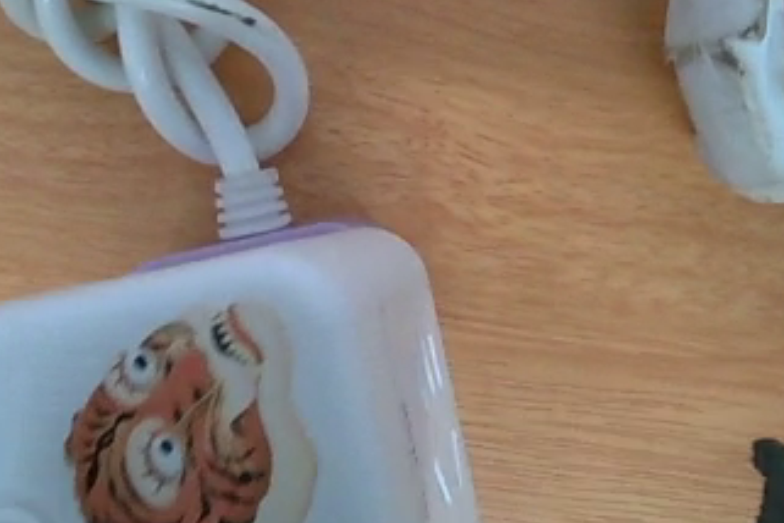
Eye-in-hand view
If we only count the gripper's forward direction, how far is the white plug at (777, 79) from the fingertips (cm)? A rough figure will do. Reply in plain English.

The forward offset of the white plug at (777, 79) from the gripper's fingertips along the gripper's pointing direction is 8 cm.

Relative to where the hand is now, is the white plug at (777, 79) left or right? Reply in plain English.

Measured against the claw, the white plug at (777, 79) lies right.

Does the robot need to move its hand up or down, as its camera sees things, to point at the white plug at (777, 79)? Reply in plain English.

In the wrist camera frame, the gripper points at the white plug at (777, 79) by going up.

